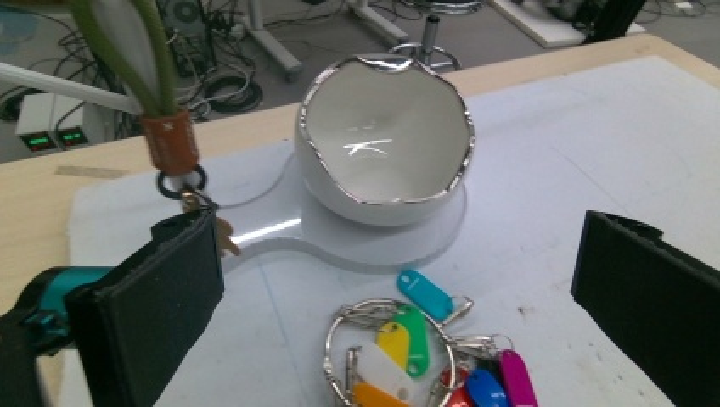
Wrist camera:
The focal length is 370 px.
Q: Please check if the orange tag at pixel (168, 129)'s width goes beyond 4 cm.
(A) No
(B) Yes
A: (A) No
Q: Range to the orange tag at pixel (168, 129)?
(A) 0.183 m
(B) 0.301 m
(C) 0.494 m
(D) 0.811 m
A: (A) 0.183 m
